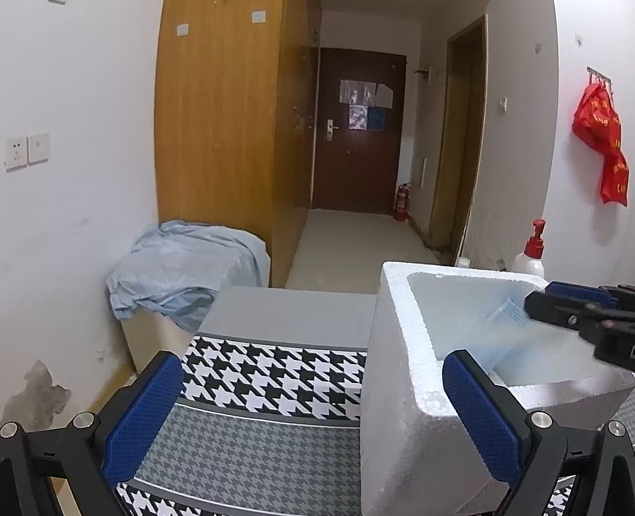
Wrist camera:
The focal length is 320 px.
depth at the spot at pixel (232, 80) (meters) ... 1.162
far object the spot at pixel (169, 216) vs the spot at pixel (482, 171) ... spot at pixel (482, 171)
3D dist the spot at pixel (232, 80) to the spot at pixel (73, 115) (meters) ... 0.687
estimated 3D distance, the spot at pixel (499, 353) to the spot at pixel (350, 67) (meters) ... 3.813
